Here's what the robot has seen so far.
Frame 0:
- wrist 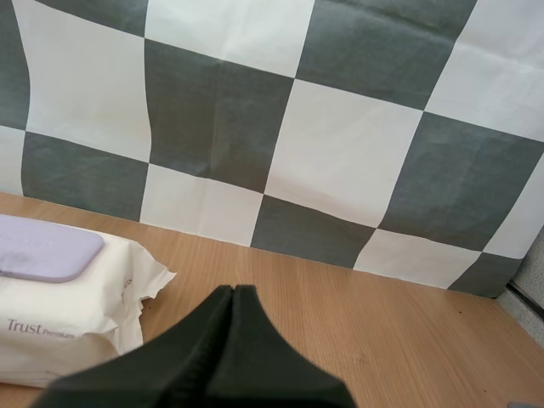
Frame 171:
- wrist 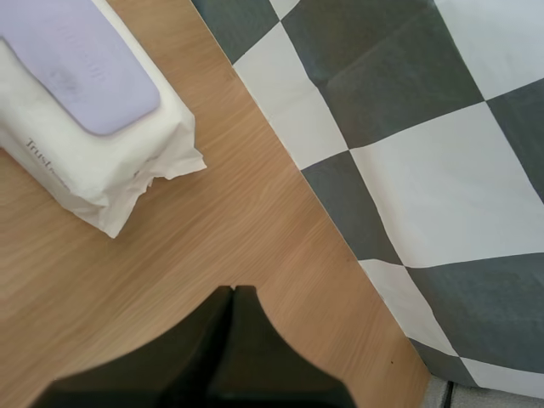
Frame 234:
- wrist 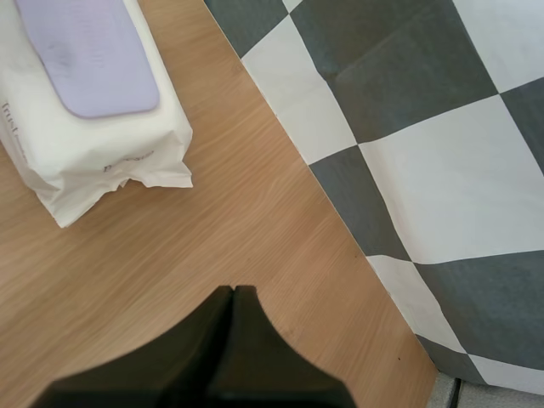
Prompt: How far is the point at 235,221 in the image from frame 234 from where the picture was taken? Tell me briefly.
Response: Roughly 352 mm from the viewpoint.

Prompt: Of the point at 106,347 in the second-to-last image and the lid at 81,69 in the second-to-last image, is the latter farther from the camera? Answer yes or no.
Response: no

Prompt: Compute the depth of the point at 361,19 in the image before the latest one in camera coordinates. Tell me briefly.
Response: Its depth is about 266 mm.

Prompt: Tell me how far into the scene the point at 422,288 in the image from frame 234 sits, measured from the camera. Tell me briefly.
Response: Looks like 415 mm.

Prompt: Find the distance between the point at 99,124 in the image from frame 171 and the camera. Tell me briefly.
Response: Depth: 221 mm.

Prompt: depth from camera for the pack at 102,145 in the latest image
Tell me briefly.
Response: Approximately 221 mm.

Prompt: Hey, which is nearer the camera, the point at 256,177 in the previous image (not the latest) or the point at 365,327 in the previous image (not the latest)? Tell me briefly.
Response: I'd say the point at 256,177 in the previous image (not the latest).

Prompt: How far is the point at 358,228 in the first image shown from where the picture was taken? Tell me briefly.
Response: About 443 mm from the camera.

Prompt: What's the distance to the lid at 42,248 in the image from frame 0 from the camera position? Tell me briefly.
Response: Around 238 mm.

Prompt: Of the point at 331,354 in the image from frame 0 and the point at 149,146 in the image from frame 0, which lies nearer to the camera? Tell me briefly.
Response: the point at 331,354 in the image from frame 0

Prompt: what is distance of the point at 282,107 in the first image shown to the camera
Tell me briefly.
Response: It's roughly 364 mm from the lens.

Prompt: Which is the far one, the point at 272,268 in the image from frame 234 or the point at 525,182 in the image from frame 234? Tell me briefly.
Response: It would be the point at 272,268 in the image from frame 234.

